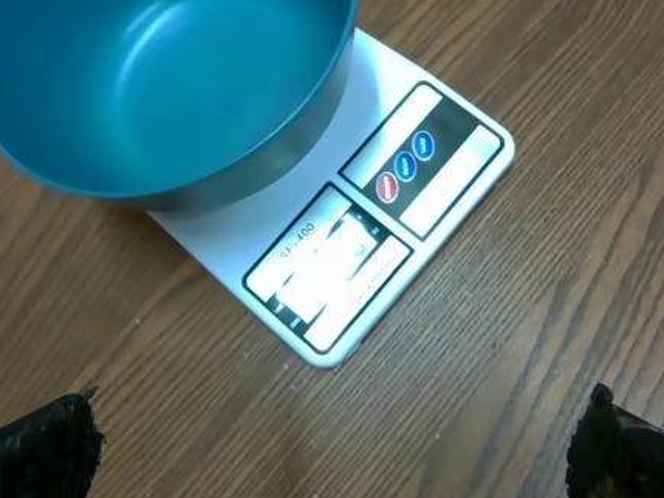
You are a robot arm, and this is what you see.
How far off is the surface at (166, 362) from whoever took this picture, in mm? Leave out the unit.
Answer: 266
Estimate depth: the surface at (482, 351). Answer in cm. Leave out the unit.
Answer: 23.9
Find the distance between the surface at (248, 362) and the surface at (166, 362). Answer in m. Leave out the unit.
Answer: 0.045
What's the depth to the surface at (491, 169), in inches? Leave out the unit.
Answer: 9.8
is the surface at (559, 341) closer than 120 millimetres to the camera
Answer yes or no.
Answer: No
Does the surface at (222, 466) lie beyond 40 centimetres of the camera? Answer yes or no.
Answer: No
